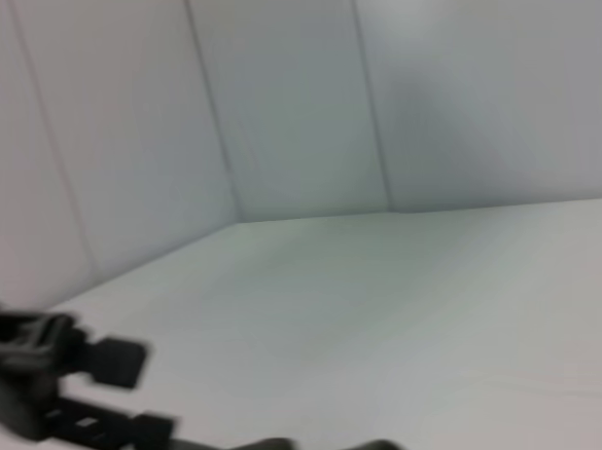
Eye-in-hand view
nearer of the point at <474, 15> and the point at <443, 443>: The point at <443, 443>
deeper of the point at <426, 11> and the point at <59, 418>: The point at <426, 11>
depth to the point at <50, 114>: 1.029 meters
real distance the point at <50, 114> to the point at <474, 15>: 0.689 meters
the point at <90, 64> range from camera: 1.092 meters
